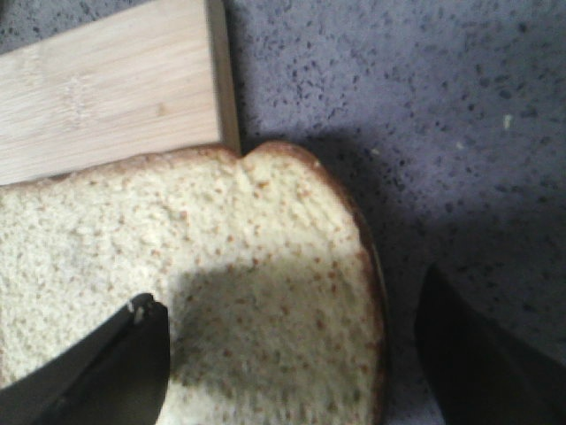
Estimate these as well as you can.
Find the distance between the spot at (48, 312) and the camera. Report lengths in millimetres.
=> Approx. 154 millimetres
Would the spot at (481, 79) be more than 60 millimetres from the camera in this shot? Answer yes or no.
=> Yes
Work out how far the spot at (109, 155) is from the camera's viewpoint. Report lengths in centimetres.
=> Approx. 17.1 centimetres
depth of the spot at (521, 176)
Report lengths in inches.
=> Approx. 5.3 inches
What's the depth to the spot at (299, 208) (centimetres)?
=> Approx. 12.2 centimetres
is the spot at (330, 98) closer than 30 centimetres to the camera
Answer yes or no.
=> Yes
